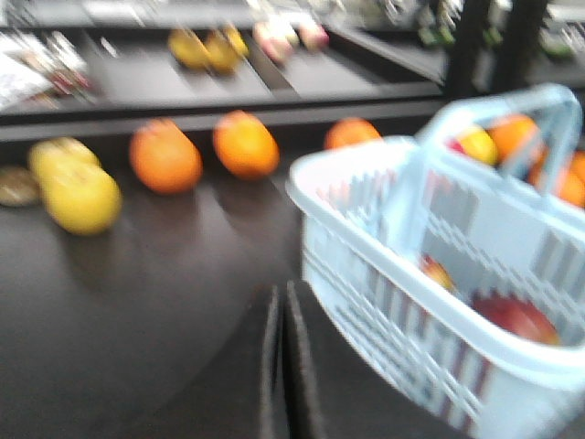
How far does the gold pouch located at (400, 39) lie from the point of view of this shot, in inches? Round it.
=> not in view
